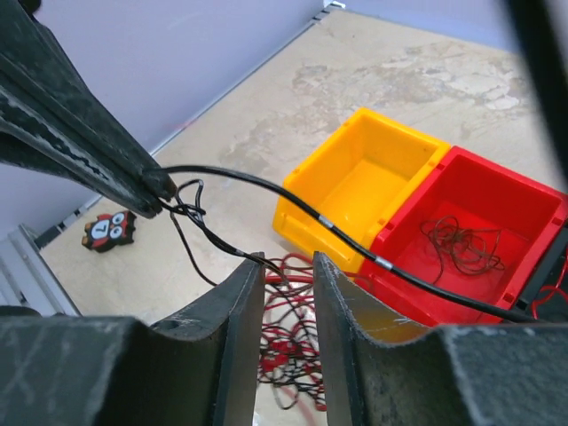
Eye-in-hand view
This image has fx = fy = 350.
Input: Give the 3D distance separating pixel x=297, y=346 and pixel x=239, y=403.
Output: The segment joining pixel x=297, y=346 and pixel x=239, y=403 has a length of 29.5 centimetres.
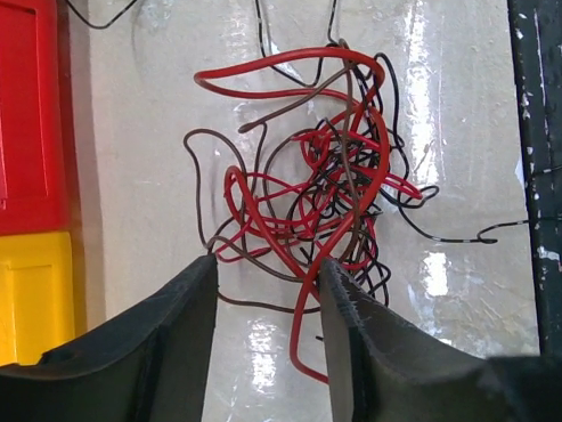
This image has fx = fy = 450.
Input: Give the 3D distance separating pixel x=139, y=65 and pixel x=558, y=186.
Output: The segment joining pixel x=139, y=65 and pixel x=558, y=186 has a length of 22.5 centimetres.
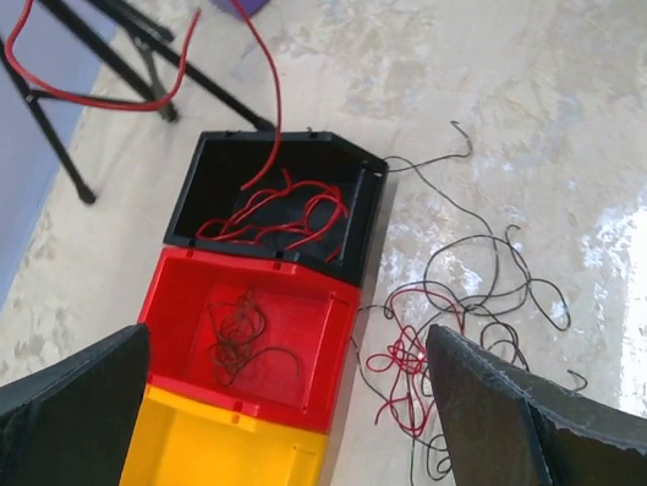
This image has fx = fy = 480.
Input: Give the 3D distance separating pixel x=539, y=67 and pixel x=195, y=134.
Output: The segment joining pixel x=539, y=67 and pixel x=195, y=134 has a length of 38.3 centimetres.
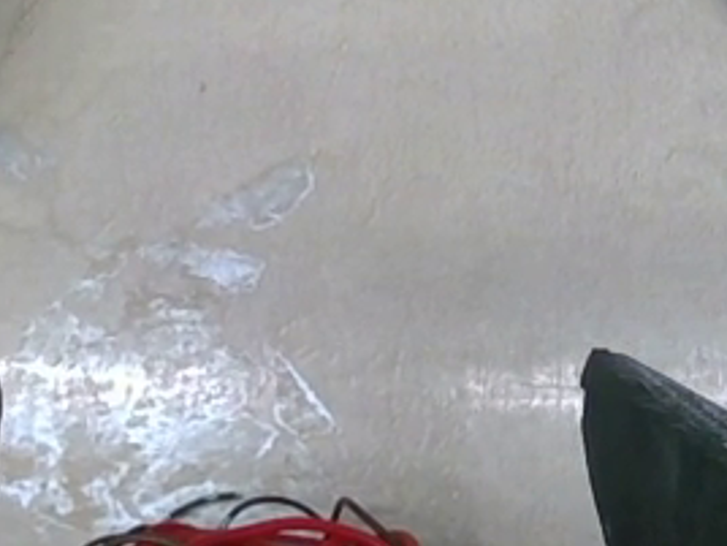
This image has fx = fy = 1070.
Input: Give the 3D distance separating pixel x=221, y=403 and pixel x=199, y=506.
Output: The segment joining pixel x=221, y=403 and pixel x=199, y=506 has a length of 2.6 centimetres.
